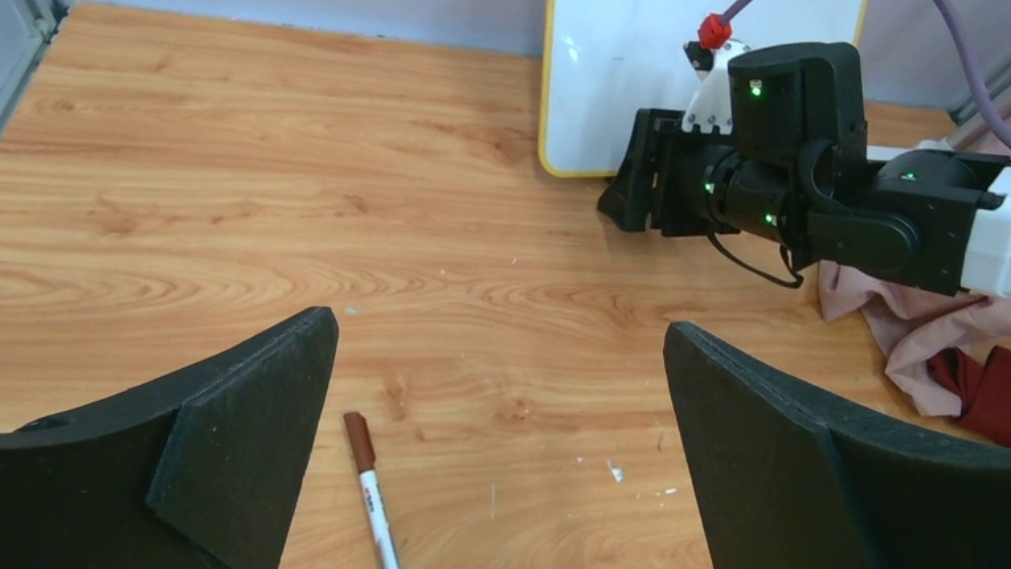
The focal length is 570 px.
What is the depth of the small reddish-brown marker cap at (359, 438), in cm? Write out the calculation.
Actual span ≈ 4.0 cm
Opposite edges: (353, 411), (367, 470)
Span in the image = √((367 - 353)² + (470 - 411)²) = 61 px
Distance from the camera = focal length · actual span / span in the image = 570 · 4.0 / 61 = 37.4 cm
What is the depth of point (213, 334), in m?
0.407
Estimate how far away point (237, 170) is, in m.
0.493
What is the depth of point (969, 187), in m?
0.300
